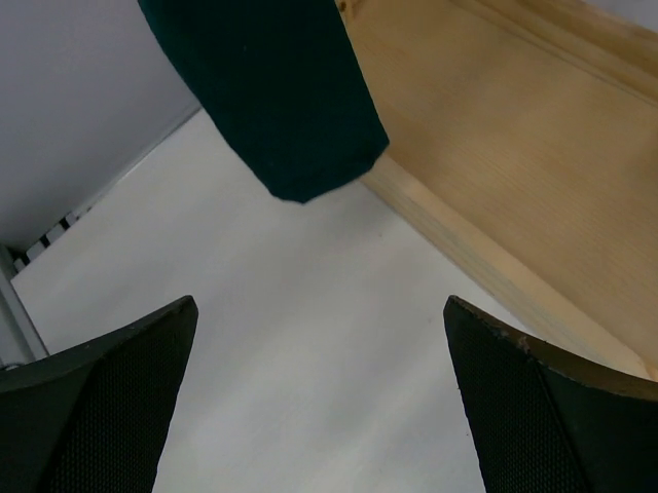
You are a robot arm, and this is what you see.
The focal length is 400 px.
Which object has the greater depth, the spot at column 126, row 290 or the spot at column 415, row 336? -> The spot at column 126, row 290.
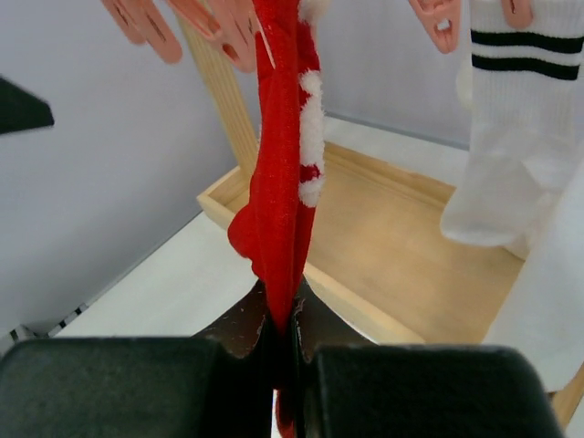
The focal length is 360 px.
Which object has the greater depth, the spot at column 90, row 13 or the spot at column 245, row 178? -> The spot at column 245, row 178.
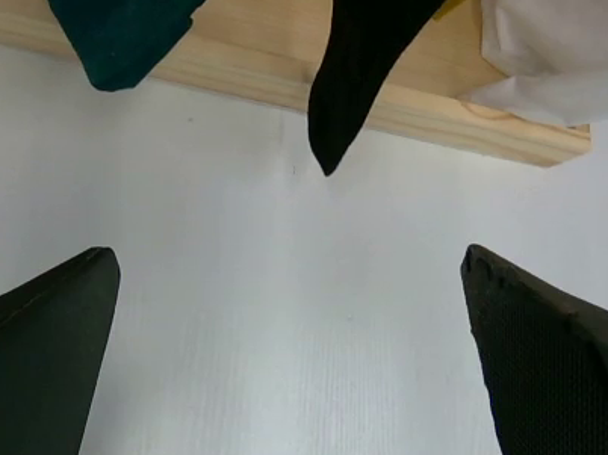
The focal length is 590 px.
Which object has the greater depth, the spot at column 80, row 300 or the spot at column 350, row 216? -> The spot at column 350, row 216.
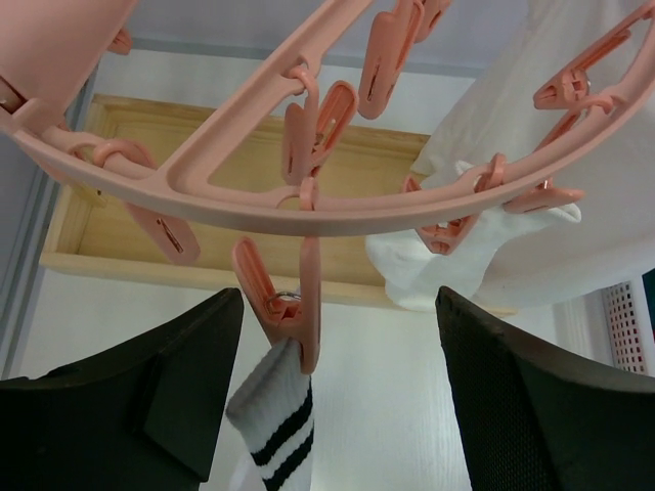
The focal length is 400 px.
Which object has the greater depth, the spot at column 26, row 168 or the spot at column 354, row 210? -> The spot at column 26, row 168.
